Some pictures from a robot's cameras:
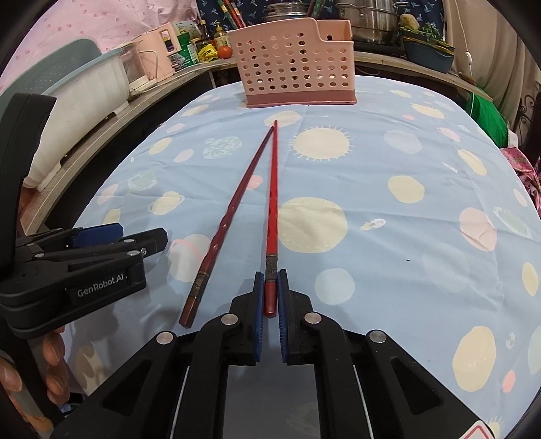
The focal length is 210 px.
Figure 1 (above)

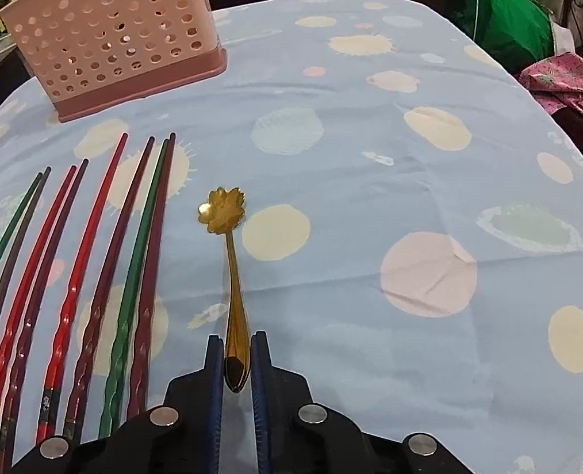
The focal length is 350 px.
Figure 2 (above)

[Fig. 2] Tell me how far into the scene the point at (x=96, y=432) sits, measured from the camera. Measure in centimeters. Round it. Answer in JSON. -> {"result_cm": 13}
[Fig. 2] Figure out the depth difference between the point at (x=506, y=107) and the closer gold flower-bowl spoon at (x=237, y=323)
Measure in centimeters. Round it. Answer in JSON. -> {"result_cm": 9}
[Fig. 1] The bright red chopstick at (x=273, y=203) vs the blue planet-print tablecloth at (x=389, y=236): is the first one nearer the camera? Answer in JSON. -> {"result": false}
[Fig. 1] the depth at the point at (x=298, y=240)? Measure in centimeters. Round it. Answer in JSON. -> {"result_cm": 15}
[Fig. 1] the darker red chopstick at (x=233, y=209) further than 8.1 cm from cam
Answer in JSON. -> {"result": true}
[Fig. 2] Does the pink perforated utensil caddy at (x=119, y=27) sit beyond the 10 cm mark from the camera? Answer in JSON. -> {"result": true}
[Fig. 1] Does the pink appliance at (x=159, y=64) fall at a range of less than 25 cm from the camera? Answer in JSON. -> {"result": false}
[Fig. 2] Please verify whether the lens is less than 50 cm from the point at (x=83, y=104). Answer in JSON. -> {"result": true}
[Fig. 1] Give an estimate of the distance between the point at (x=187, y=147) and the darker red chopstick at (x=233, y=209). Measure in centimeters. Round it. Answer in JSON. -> {"result_cm": 17}
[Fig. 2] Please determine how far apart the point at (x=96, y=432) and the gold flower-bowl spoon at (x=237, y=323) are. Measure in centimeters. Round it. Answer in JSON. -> {"result_cm": 9}
